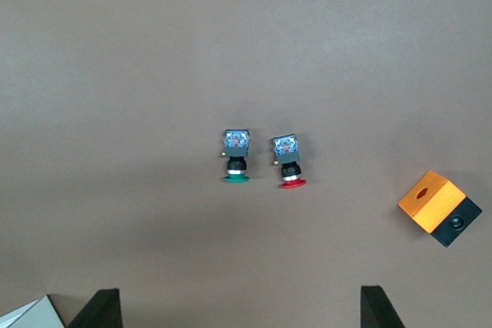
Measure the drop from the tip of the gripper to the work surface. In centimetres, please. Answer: The fingertips are 46.3 cm off the work surface.
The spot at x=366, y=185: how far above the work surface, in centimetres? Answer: The spot at x=366, y=185 is 0.0 cm above the work surface.
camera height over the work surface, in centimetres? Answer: The camera is 61.5 cm above the work surface.
